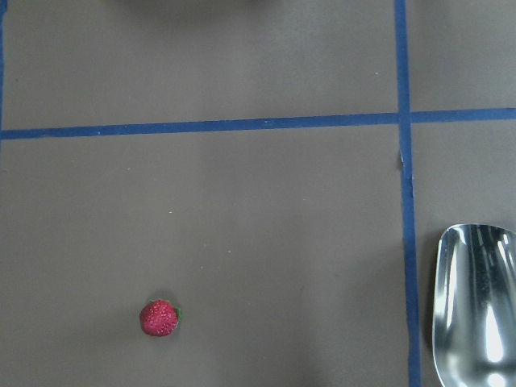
Judging by the image, how wide do you think the strawberry @ (160, 318) is, in centimeters? Round it.
3
How far does the strawberry @ (160, 318) lie from the point of view of this shot, in centimeters? Round it.
32
